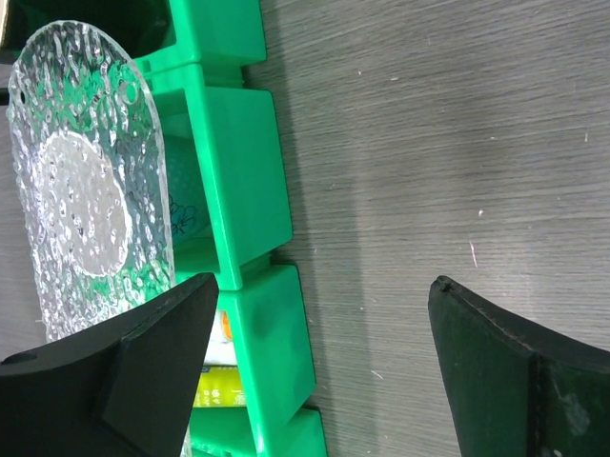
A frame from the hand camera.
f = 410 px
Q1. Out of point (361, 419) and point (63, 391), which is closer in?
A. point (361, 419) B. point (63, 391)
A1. B.

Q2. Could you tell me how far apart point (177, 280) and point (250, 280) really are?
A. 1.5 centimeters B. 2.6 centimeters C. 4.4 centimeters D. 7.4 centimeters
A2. C.

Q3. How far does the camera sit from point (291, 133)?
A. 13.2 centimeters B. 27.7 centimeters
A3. B.

